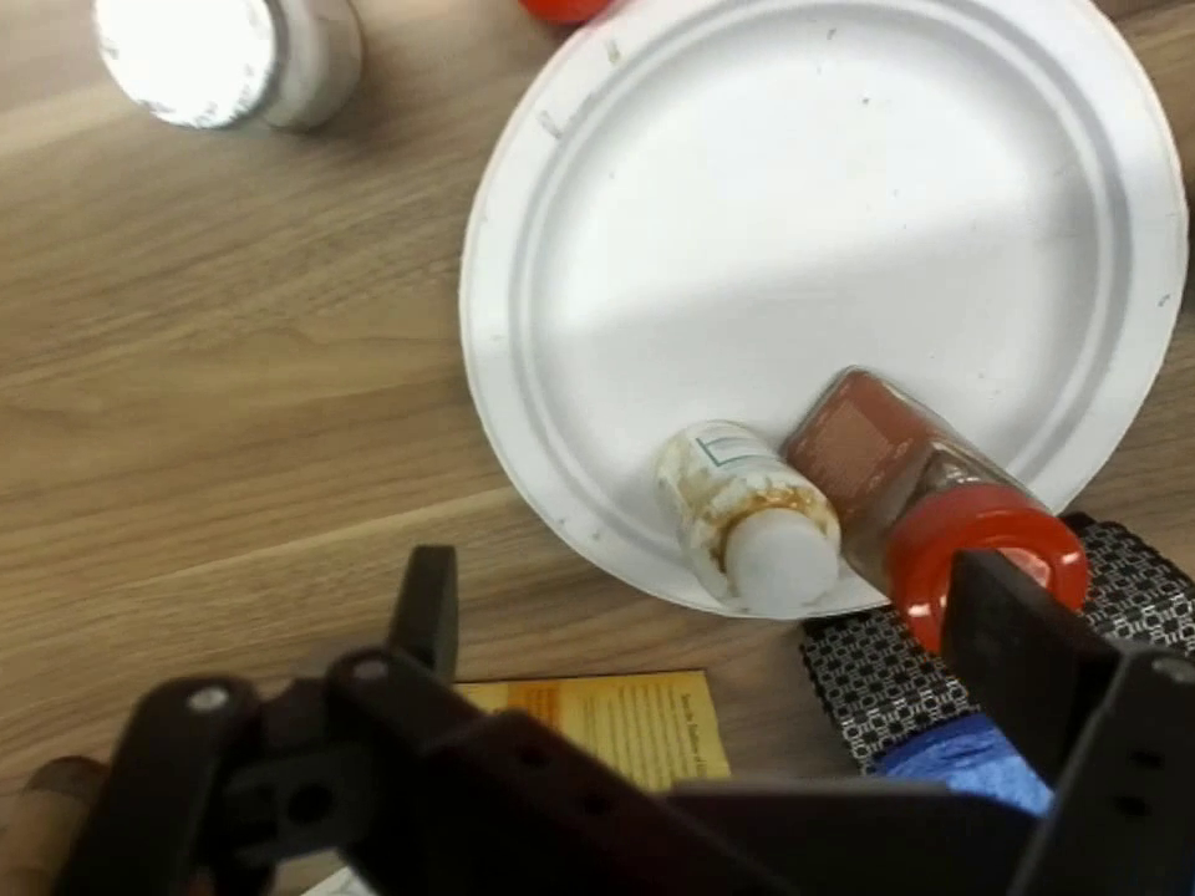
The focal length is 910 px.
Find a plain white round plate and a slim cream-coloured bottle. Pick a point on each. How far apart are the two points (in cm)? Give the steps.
Plain white round plate: at (791, 198), depth ≈ 28.6 cm
Slim cream-coloured bottle: at (747, 497), depth ≈ 23.9 cm
Difference across the image ≈ 9.5 cm
Depth difference = 28.6 - 23.9 = 4.7 cm
Total distance = sqrt(difference across the image^2 + depth difference^2) = sqrt(9.5^2 + 4.7^2) = 10.6 cm
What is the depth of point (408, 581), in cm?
13.9
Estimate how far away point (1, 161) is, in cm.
29.2
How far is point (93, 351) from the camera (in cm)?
31.5
